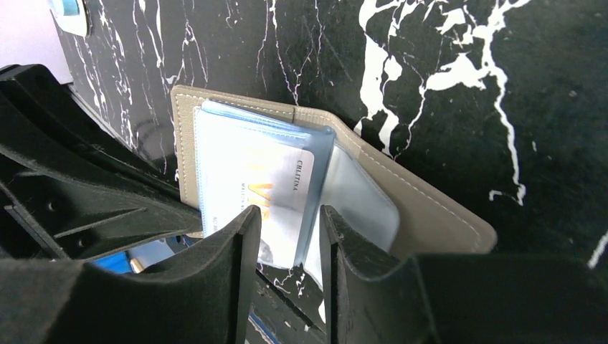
Query: The gripper must shift which way to line up with the card holder at (439,227), left or right?
Result: right
